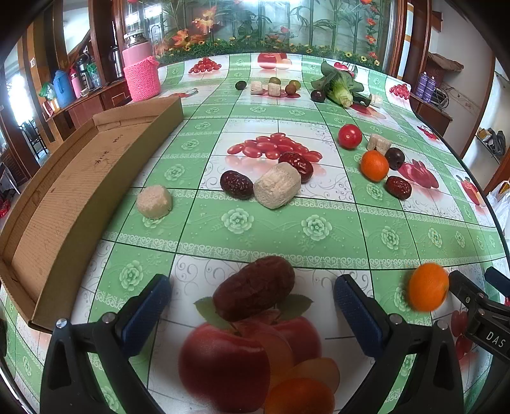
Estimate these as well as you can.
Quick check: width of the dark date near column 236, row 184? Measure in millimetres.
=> 18 millimetres
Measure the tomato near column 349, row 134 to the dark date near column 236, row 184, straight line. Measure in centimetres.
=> 14.1 centimetres
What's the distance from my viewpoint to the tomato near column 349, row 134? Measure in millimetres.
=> 180 millimetres
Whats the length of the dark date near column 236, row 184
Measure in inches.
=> 1.1 inches
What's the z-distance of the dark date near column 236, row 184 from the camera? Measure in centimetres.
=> 14.1 centimetres
